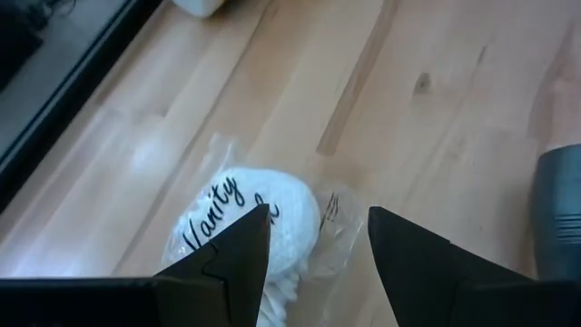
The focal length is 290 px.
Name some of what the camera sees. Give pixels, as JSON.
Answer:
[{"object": "white crinkly packet", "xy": [292, 214]}]

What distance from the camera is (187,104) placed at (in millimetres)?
288

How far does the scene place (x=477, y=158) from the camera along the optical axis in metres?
0.200

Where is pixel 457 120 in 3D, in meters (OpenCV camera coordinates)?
(0.120, -0.035, 0.213)

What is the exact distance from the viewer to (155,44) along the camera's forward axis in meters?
0.335

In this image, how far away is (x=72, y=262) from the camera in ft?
0.825

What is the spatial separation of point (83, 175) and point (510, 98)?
376 mm

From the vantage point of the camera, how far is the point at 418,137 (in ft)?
0.709

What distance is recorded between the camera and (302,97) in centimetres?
25.5

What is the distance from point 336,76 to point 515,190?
0.156 m

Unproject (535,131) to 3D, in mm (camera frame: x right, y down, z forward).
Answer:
(164, -25, 197)

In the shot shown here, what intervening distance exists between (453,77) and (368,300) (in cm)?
17.6

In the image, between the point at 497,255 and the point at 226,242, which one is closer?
the point at 226,242

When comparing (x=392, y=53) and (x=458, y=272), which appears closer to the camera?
(x=458, y=272)

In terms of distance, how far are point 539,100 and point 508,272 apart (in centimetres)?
20.3

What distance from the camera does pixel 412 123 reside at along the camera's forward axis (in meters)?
0.221

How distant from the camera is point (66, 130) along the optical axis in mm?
314

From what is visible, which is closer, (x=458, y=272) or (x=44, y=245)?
(x=458, y=272)
